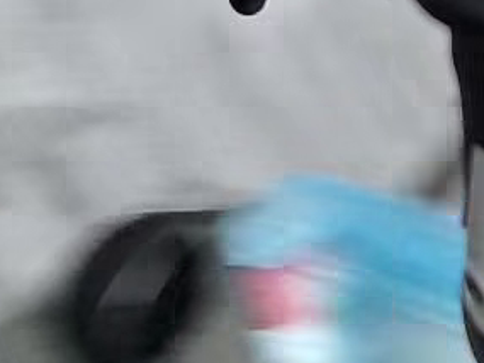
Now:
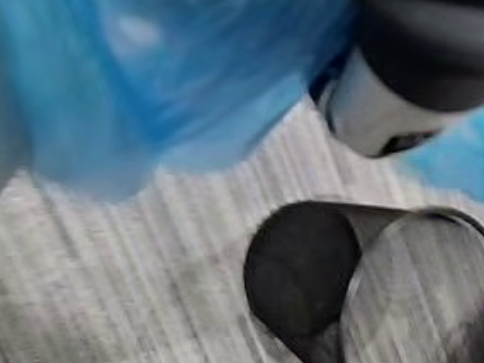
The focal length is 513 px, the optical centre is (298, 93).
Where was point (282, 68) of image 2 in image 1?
moved
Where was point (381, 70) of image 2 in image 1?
on the gripper
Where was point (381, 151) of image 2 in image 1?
on the gripper
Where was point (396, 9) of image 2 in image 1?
on the gripper
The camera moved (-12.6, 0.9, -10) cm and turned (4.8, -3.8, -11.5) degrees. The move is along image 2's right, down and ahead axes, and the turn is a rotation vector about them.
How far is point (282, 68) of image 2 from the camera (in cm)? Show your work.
In image 1: it moved, so can't triangulate
Depth ≈ 10.9 cm
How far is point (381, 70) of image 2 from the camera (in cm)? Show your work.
In image 1: it moves with the camera, so can't triangulate
Depth ≈ 7.3 cm
